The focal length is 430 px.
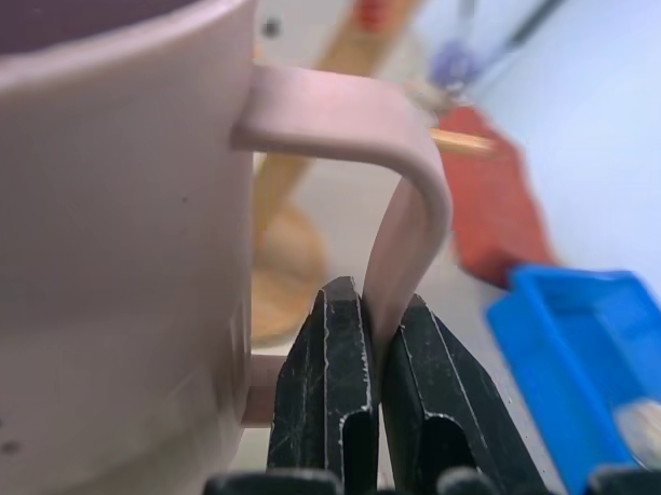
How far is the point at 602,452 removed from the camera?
28.7 centimetres

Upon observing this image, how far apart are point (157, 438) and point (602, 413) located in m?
0.315

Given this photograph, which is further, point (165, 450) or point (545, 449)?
point (545, 449)

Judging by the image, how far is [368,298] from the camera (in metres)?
0.076

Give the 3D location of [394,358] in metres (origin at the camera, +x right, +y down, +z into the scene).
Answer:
(0.010, 0.018, 0.069)

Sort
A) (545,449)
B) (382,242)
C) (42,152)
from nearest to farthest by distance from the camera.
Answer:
(42,152)
(382,242)
(545,449)

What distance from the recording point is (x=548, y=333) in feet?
1.096

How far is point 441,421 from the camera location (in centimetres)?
5.9

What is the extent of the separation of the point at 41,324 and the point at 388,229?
55 millimetres

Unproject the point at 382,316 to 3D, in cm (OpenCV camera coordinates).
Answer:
(0.9, 1.2, 7.2)

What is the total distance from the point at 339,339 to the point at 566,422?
320 millimetres

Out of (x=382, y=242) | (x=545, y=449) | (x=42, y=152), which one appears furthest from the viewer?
(x=545, y=449)

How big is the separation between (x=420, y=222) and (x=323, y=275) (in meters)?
0.268

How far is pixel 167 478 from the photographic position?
0.094 meters

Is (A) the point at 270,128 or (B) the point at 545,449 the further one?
(B) the point at 545,449

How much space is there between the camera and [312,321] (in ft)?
0.242

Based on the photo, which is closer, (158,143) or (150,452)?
(158,143)

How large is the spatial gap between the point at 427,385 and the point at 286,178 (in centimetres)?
16.5

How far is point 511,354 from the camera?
14.39 inches

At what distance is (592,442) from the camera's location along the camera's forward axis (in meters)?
0.293

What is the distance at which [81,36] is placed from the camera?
7.7 centimetres

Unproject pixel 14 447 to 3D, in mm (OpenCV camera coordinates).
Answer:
(-50, 32, 67)

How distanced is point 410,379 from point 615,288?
0.504 m
